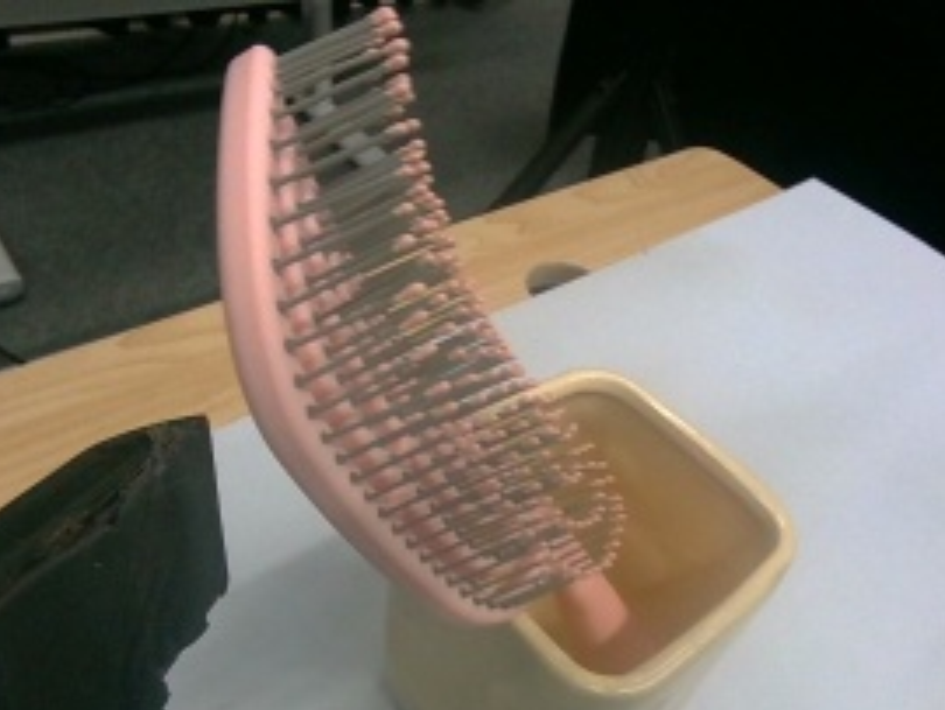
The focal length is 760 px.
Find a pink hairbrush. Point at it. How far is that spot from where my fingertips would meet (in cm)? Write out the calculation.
Where the fingertips would meet: pixel (589, 471), depth ~ 11.4 cm
Pink hairbrush: pixel (386, 375), depth ~ 11.1 cm
Forward = object depth - fingertip depth = 11.1 - 11.4 = -0.3 cm
Right of the fingertips ~ -3.0 cm
Down from the fingertips ~ -1.4 cm
Straight-line distance = sqrt(forward**2 + right**2 + down**2) = sqrt((-0.3)**2 + (-3.0)**2 + (-1.4)**2) = 3.3 cm
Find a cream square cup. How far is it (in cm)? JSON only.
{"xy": [607, 697], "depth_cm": 15.5}
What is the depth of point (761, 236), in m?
0.503
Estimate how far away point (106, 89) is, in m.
1.628
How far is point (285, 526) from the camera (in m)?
0.294
